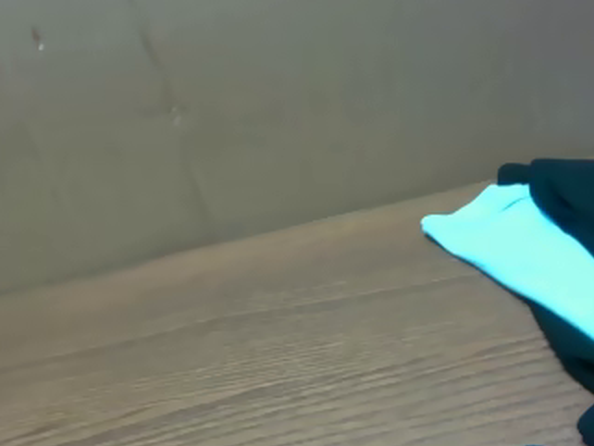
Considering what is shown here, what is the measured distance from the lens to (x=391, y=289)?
48.5 centimetres

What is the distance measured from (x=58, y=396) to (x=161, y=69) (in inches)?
12.66

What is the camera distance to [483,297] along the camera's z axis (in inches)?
17.66

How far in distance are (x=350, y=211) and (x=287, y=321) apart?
19.7 cm

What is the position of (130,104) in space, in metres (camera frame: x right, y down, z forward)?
(-0.168, -0.119, 0.592)

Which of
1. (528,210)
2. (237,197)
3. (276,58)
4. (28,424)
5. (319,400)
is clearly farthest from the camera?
(237,197)

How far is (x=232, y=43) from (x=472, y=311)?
12.98 inches

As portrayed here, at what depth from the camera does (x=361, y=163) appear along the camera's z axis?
2.081 feet

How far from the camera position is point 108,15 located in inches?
21.98

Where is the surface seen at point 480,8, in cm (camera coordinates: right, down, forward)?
(16.4, -19.5, 58.4)

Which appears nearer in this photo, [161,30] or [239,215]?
[161,30]

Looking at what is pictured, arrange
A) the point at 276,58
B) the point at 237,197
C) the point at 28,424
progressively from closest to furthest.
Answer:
the point at 28,424 → the point at 276,58 → the point at 237,197

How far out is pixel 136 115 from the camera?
0.60 m

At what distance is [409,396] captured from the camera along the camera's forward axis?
36.9cm

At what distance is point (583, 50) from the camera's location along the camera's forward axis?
1.989ft

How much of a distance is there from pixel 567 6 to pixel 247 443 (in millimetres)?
485

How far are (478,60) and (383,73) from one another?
88 mm

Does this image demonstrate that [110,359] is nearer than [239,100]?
Yes

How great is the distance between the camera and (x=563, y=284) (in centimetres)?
42.3

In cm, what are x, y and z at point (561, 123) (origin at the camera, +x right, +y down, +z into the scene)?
(25.6, -9.7, 63.2)

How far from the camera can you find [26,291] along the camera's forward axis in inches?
25.64

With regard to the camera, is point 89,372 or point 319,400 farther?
point 89,372

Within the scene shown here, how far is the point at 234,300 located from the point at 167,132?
196 millimetres
